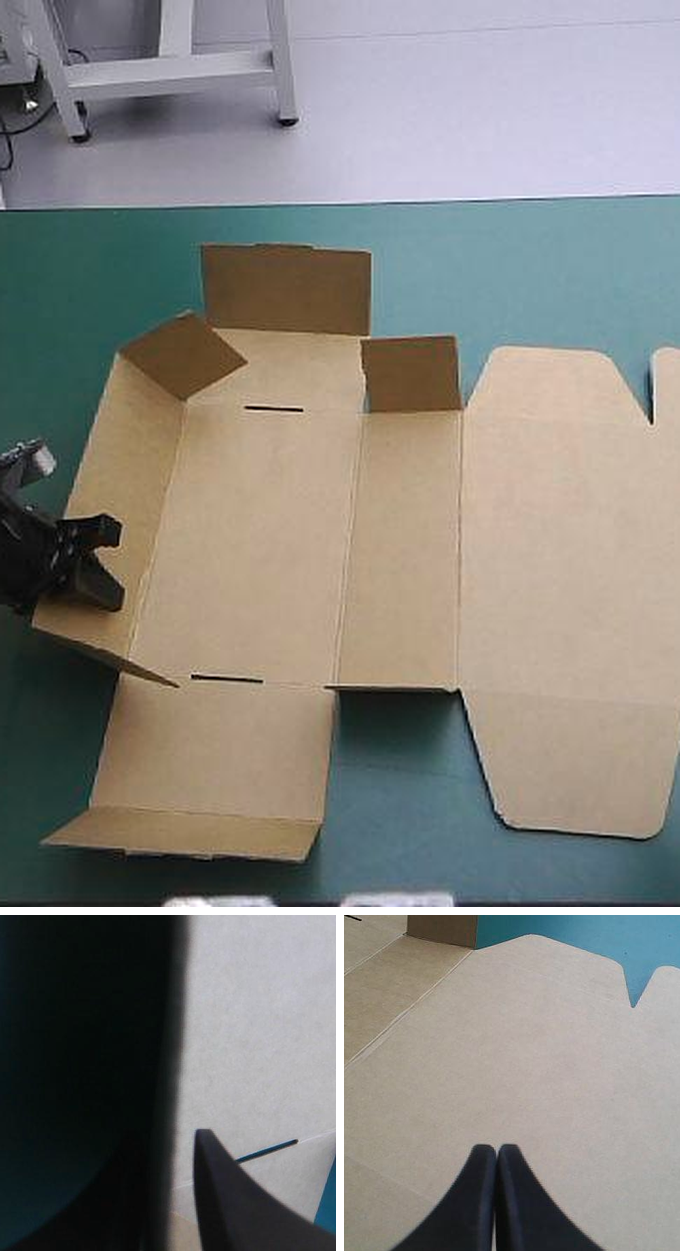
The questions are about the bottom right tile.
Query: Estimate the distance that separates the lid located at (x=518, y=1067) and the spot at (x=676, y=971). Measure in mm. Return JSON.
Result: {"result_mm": 262}
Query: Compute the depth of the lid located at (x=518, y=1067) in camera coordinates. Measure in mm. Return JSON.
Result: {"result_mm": 362}
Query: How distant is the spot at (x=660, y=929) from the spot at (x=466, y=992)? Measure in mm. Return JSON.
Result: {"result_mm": 308}
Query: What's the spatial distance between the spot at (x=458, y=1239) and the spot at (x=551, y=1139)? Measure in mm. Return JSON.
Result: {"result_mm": 246}
